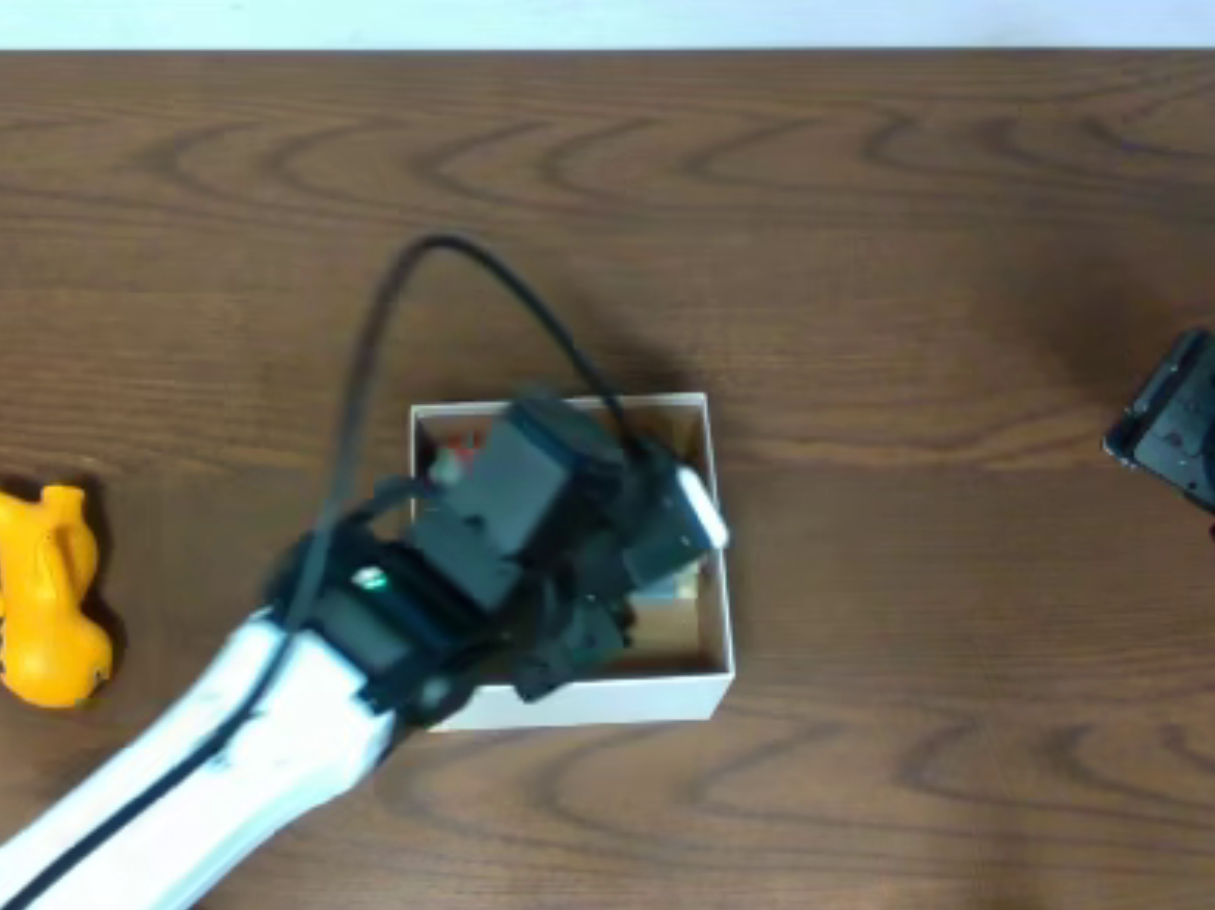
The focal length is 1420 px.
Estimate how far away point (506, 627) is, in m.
0.601
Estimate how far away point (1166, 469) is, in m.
0.640
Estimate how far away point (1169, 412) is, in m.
0.636
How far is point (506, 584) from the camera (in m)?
0.559
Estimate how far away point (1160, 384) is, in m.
0.654
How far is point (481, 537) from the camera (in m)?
0.561
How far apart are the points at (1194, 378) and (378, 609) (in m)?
0.385
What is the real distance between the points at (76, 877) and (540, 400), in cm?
25.8
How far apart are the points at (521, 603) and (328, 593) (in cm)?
11.7
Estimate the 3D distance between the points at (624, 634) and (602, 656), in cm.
1.5
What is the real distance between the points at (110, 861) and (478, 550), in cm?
19.2
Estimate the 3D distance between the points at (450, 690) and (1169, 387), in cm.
37.5
